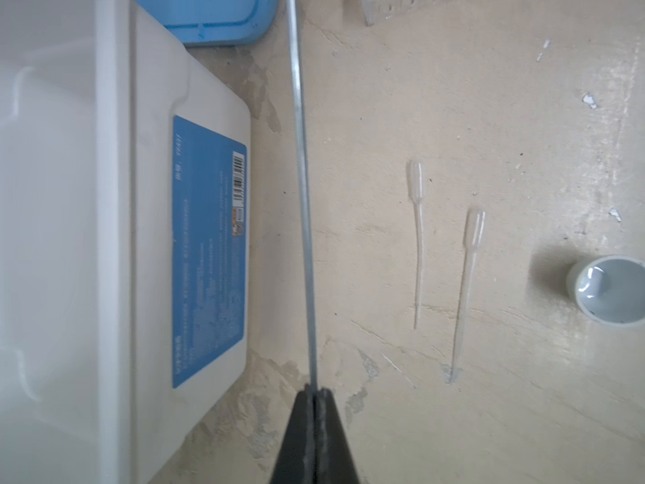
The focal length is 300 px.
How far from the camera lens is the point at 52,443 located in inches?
9.48

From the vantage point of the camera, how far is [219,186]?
257 mm

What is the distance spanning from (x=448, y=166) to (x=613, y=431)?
224mm

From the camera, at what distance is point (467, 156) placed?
0.829ft

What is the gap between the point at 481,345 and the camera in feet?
0.851

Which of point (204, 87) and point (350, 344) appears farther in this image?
point (350, 344)

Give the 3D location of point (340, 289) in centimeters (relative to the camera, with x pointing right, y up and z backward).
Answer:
(1.6, -4.3, -29.5)

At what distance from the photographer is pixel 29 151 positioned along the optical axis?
28.8 centimetres

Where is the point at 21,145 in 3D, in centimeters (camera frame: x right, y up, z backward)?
(-28.9, 8.7, -28.2)

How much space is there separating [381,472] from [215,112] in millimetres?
340

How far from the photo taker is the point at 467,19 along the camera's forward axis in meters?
0.245

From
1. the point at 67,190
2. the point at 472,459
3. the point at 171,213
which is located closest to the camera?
the point at 171,213

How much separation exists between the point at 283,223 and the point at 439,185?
0.152 metres

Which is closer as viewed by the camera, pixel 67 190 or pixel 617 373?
pixel 617 373

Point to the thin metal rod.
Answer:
(301, 168)

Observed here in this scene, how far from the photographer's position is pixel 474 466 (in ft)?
0.877

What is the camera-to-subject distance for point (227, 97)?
265 mm

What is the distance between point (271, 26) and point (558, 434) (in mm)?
423
